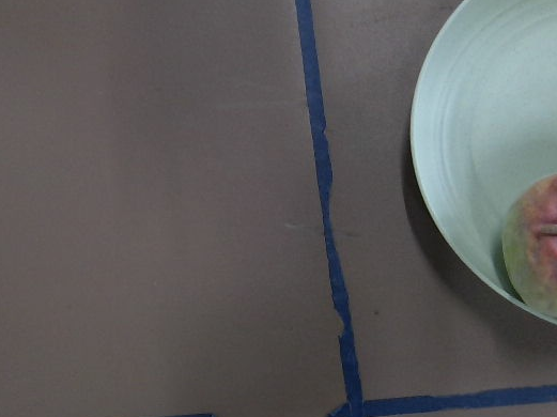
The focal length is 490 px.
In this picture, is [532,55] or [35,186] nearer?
[532,55]

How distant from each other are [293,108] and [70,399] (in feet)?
0.821

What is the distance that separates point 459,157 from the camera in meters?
0.304

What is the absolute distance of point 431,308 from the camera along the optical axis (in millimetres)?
306

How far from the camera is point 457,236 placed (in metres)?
0.287

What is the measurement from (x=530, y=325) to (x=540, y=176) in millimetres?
89

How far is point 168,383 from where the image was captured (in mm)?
325

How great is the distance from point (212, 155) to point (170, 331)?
0.122 m

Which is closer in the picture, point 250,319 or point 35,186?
point 250,319

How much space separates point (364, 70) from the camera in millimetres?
328

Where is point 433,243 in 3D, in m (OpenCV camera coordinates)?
(0.097, 0.022, 0.310)

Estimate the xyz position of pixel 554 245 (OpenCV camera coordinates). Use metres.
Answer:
(0.130, 0.017, 0.236)

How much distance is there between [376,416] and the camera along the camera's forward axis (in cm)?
30.4

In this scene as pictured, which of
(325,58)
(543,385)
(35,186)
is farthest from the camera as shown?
(35,186)

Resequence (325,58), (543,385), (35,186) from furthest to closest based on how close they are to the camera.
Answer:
(35,186) > (325,58) > (543,385)

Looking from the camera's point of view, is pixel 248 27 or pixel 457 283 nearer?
pixel 457 283

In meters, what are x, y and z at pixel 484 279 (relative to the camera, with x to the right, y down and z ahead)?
(0.114, 0.039, 0.274)

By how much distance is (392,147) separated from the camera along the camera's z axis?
0.321 metres

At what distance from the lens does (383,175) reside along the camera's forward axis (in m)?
0.319

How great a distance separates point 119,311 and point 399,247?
19.2cm

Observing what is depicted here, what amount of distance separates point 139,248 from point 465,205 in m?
0.214

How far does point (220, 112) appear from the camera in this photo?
0.340m
